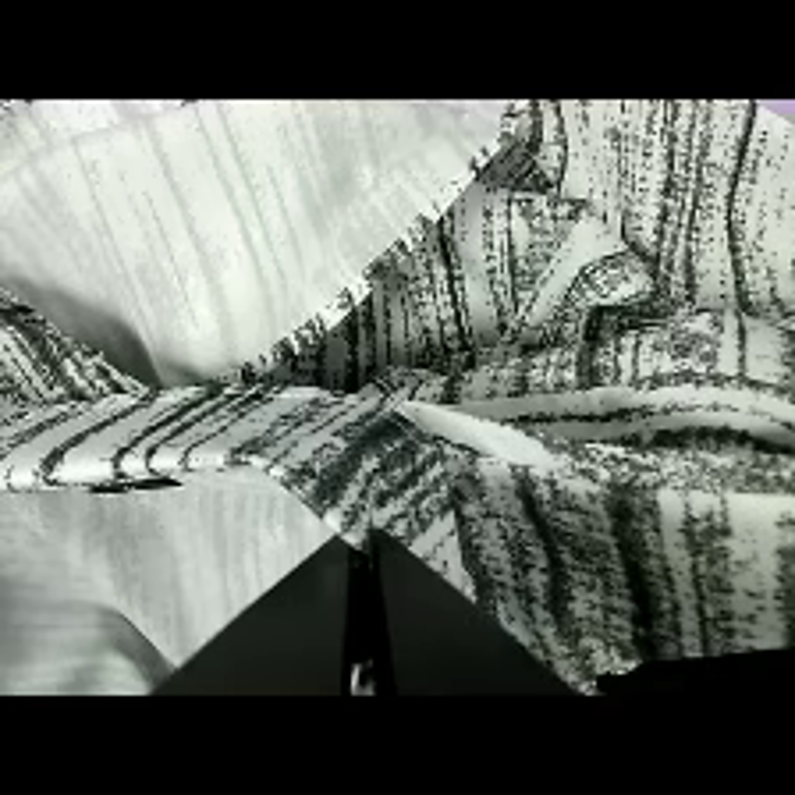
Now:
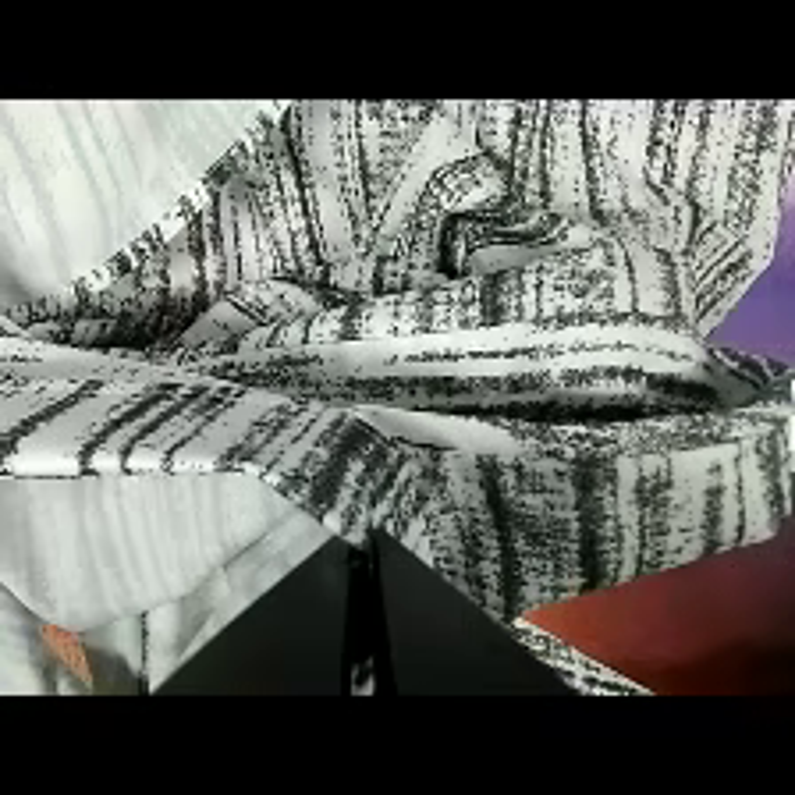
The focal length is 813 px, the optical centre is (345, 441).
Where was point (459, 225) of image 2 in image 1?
[605, 317]
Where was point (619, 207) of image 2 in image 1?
[767, 299]
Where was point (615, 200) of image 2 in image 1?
[764, 292]
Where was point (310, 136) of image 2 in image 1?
[462, 232]
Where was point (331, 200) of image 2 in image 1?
[479, 291]
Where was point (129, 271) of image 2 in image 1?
[291, 356]
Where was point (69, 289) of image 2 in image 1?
[235, 372]
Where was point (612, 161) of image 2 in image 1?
[759, 253]
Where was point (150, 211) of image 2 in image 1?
[314, 302]
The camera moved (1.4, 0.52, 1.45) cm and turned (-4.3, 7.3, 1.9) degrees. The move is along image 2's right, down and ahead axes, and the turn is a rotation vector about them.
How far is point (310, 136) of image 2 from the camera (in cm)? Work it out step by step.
In image 1: (462, 232)
Lens distortion: small
With the camera's turn undone = (462, 232) rotated by (4.3, -7.3, -1.9) degrees = (351, 166)
Parallax in x = 351 - 310 = 41 px
Pixels from centre = 351 - 345 = 6 px
Depth = (focal length * move right - pixels from centre * move ahead) / parallax = (813 * 1.4 - 6 * 1.45) / 41 = (1138.2 - 8.7) / 41 = 1129.5 / 41 = 27.5 cm
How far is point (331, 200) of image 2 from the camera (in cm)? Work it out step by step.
In image 1: (479, 291)
Lens distortion: small
With the camera's turn undone = (479, 291) rotated by (4.3, -7.3, -1.9) degrees = (370, 226)
Parallax in x = 370 - 331 = 39 px
Pixels from centre = 370 - 345 = 25 px
Depth = (focal length * move right - pixels from centre * move ahead) / parallax = (813 * 1.4 - 25 * 1.45) / 39 = (1138.2 - 36.25) / 39 = 1101.95 / 39 = 28.3 cm
